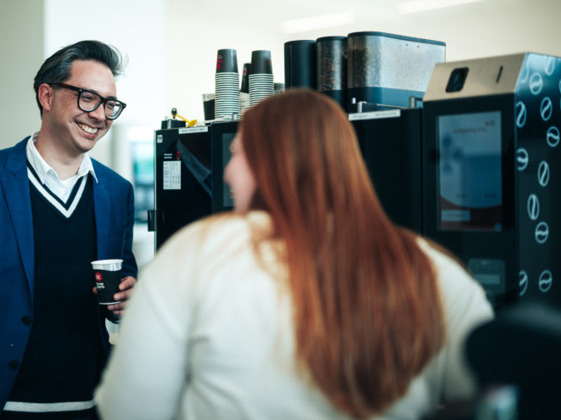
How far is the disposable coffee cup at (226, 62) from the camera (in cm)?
211.1
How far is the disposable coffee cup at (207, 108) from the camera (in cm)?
227.3
